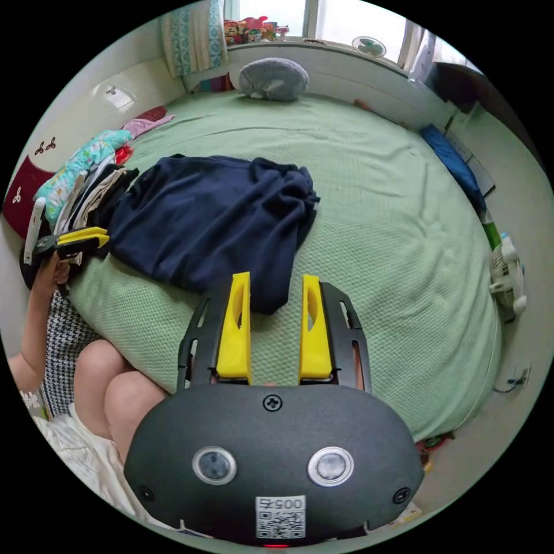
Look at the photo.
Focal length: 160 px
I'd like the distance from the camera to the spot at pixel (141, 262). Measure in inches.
10.8 in
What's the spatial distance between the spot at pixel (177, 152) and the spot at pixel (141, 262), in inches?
17.8 in
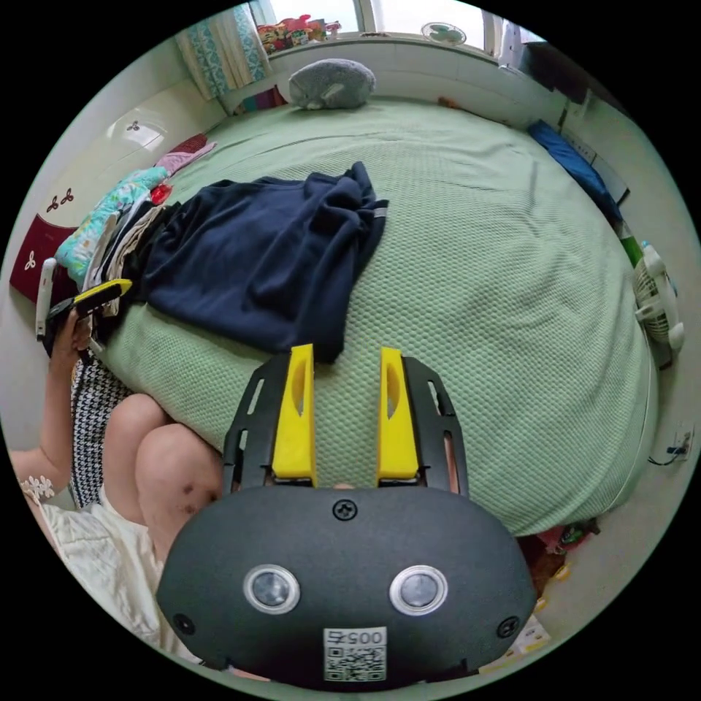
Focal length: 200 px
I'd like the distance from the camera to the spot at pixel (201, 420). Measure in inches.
10.0 in
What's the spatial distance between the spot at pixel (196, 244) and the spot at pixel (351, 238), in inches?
13.6 in
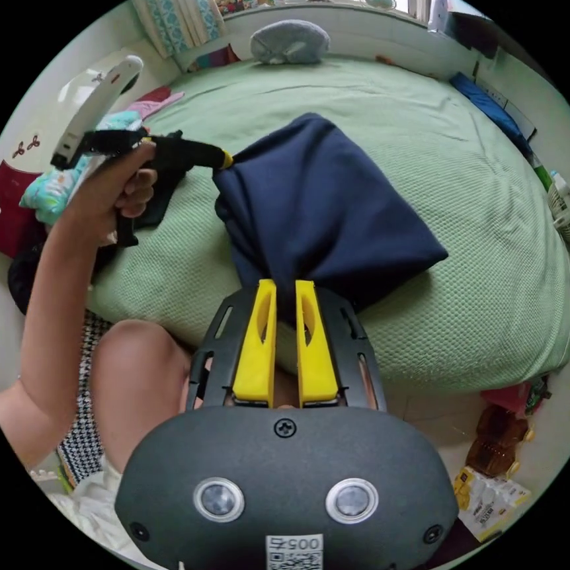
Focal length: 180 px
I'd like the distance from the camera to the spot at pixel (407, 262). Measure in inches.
8.3 in
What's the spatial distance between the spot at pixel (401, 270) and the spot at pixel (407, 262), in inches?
0.6 in
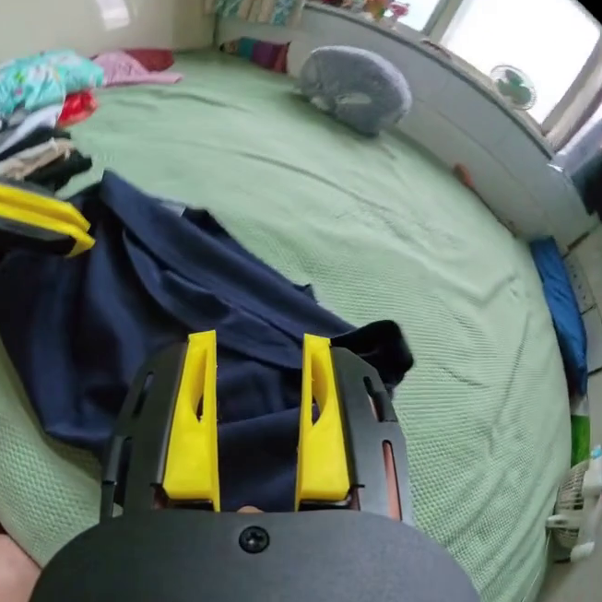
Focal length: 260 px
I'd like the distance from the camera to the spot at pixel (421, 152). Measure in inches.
46.9 in
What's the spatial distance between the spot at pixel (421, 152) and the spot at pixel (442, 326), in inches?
46.4 in
